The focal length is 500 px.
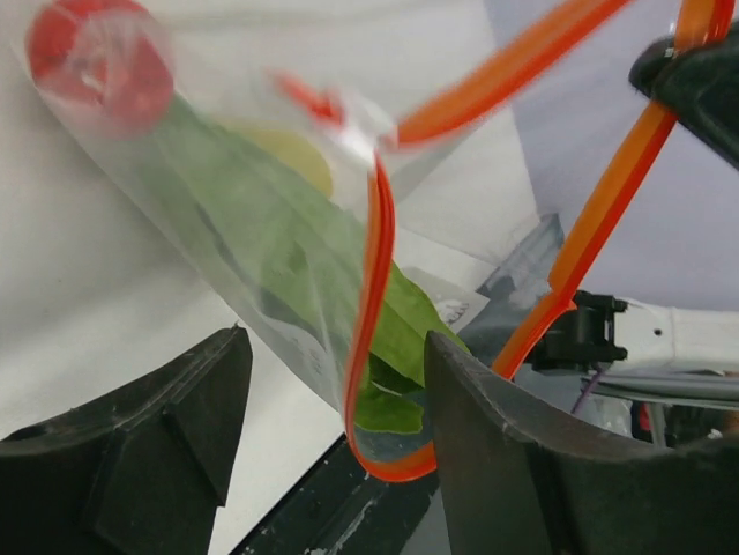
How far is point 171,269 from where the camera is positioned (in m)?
0.314

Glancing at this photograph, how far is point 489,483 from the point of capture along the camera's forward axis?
3.07 inches

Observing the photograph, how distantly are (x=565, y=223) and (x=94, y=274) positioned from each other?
0.716 m

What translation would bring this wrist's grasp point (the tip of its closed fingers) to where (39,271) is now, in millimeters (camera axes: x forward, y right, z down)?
(108, -164, -22)

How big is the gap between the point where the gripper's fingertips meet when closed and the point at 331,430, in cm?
28.5

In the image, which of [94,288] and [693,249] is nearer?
[94,288]

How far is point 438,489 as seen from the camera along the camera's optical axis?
1.688 ft

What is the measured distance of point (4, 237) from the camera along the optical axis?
0.246 m

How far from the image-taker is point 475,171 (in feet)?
2.063

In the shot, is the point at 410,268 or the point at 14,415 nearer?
the point at 14,415

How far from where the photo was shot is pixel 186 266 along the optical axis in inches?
12.65

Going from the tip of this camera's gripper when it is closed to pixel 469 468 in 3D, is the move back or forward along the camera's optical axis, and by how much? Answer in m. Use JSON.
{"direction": "back", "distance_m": 0.058}

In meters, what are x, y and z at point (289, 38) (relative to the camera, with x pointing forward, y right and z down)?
(0.408, -0.066, -0.195)

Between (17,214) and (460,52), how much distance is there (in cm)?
53.0

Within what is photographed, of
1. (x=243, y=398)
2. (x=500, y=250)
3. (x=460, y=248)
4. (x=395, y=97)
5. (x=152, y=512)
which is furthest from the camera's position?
(x=500, y=250)

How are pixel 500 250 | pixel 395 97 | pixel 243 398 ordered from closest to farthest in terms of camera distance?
1. pixel 243 398
2. pixel 395 97
3. pixel 500 250

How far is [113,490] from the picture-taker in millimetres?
68

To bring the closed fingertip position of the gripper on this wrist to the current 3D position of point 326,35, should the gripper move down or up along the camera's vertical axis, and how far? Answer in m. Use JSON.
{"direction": "up", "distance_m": 0.231}

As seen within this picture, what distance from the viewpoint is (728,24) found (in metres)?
0.143

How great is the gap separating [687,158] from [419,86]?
394 millimetres

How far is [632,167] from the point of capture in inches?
6.00

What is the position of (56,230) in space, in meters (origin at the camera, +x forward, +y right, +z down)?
(0.264, -0.170, -0.025)

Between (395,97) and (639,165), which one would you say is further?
(395,97)

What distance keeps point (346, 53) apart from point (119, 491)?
1.495ft

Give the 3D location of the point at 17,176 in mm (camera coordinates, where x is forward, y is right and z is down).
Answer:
(252, -183, -53)

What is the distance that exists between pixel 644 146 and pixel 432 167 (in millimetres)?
416

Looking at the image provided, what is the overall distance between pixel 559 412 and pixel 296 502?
13.11 inches
